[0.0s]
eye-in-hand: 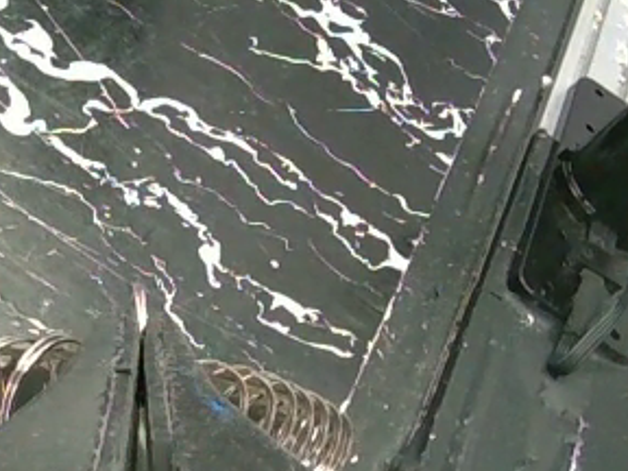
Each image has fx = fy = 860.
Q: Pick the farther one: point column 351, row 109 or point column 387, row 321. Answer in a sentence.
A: Measured from the camera, the farther of point column 351, row 109 and point column 387, row 321 is point column 351, row 109.
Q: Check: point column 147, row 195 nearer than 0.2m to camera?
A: no
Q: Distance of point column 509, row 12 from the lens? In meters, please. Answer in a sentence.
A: The picture puts point column 509, row 12 at a depth of 0.589m.
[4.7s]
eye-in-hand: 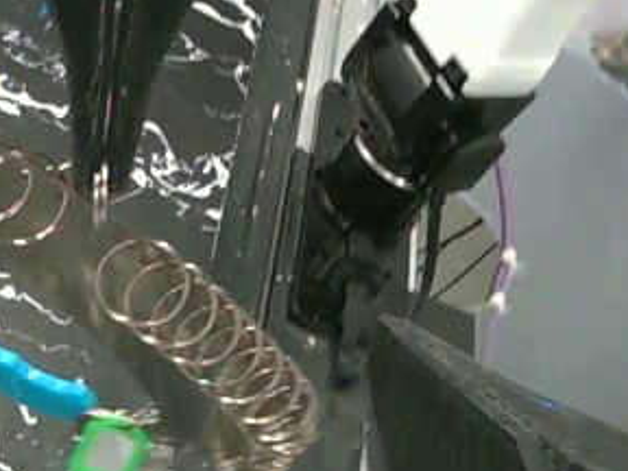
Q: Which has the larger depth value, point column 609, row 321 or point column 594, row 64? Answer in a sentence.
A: Seen from the camera, of point column 609, row 321 and point column 594, row 64 the further one is point column 594, row 64.
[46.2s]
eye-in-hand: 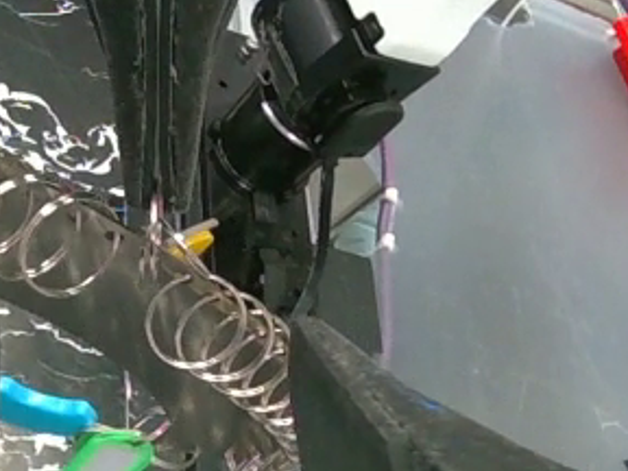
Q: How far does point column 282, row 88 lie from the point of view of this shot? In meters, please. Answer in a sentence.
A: The camera is separated from point column 282, row 88 by 0.437m.
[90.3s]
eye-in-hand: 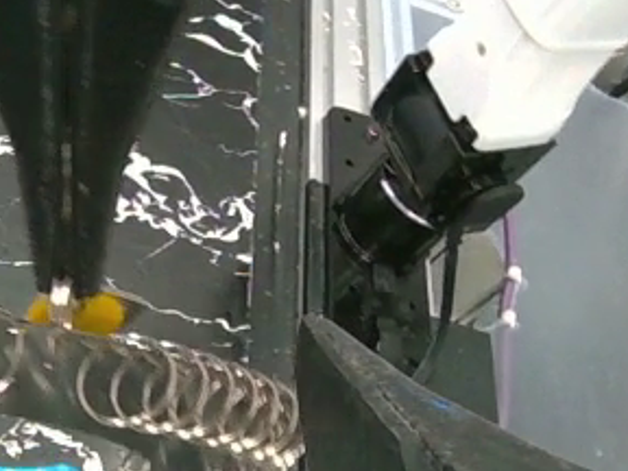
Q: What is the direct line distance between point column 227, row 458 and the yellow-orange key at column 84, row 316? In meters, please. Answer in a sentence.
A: From point column 227, row 458 to the yellow-orange key at column 84, row 316 it is 0.051m.
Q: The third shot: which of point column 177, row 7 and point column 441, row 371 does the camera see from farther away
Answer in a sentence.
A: Comparing point column 177, row 7 with point column 441, row 371, the object at greater depth is point column 441, row 371.
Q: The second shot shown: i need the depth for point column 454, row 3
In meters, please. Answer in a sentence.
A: The range from the camera to point column 454, row 3 is 0.418m.
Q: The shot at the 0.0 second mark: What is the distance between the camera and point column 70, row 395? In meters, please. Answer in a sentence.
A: Relative to the camera, point column 70, row 395 sits at a depth of 0.098m.
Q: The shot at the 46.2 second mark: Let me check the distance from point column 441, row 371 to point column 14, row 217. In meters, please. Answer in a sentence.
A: The distance from point column 441, row 371 to point column 14, row 217 is 0.421m.
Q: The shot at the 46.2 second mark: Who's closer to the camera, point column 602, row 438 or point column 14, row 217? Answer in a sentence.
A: Checking point column 602, row 438 against point column 14, row 217, the one with less depth is point column 14, row 217.
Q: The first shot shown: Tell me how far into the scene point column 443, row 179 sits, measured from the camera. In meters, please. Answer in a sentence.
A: The depth of point column 443, row 179 is 0.460m.
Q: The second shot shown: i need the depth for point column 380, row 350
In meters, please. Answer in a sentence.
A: The camera's distance to point column 380, row 350 comes out to 0.146m.
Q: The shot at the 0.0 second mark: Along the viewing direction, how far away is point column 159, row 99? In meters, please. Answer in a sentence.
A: The distance between the lens and point column 159, row 99 is 0.394m.
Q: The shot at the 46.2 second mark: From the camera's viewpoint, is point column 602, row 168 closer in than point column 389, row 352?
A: no
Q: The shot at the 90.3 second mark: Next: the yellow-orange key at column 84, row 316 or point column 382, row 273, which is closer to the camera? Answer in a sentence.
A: In the depth comparison of the yellow-orange key at column 84, row 316 and point column 382, row 273, the closer one is the yellow-orange key at column 84, row 316.
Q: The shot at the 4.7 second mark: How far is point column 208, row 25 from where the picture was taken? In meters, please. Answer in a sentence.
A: Point column 208, row 25 lies at roughly 0.600m from the camera.
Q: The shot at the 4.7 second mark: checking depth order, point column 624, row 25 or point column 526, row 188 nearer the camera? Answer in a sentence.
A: Between point column 526, row 188 and point column 624, row 25, the nearer to the camera turns out to be point column 526, row 188.
